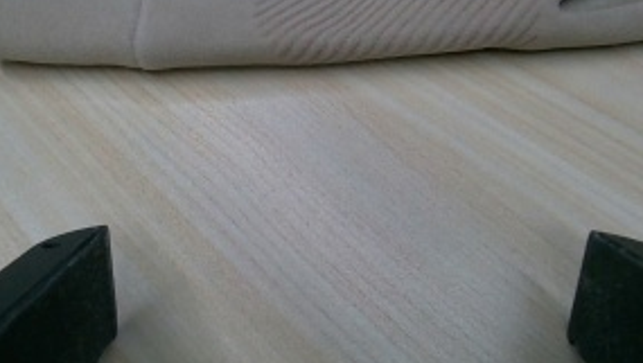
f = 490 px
The distance from the camera to the point at (x=459, y=361) comes out to 9.5 cm.
The camera is separated from the point at (x=506, y=192) by 11.7 cm.
As far as I can tell, the point at (x=630, y=127) is 12.8 cm from the camera.
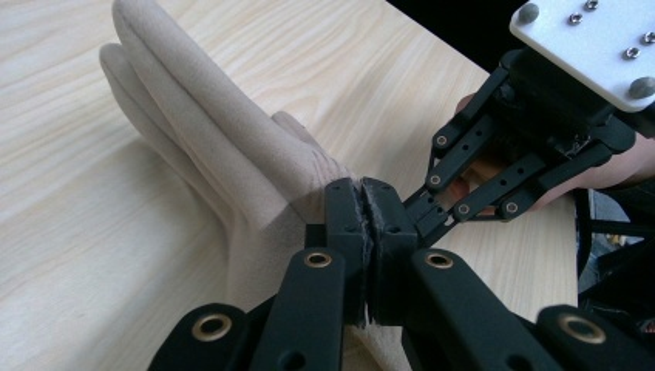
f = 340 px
The distance from the camera to the point at (x=376, y=186) comes out to 11.3 cm.
The camera is separated from the point at (x=360, y=70) by 29.7 cm.
As far as I can tell, the point at (x=386, y=175) is 23.7 cm from the camera.
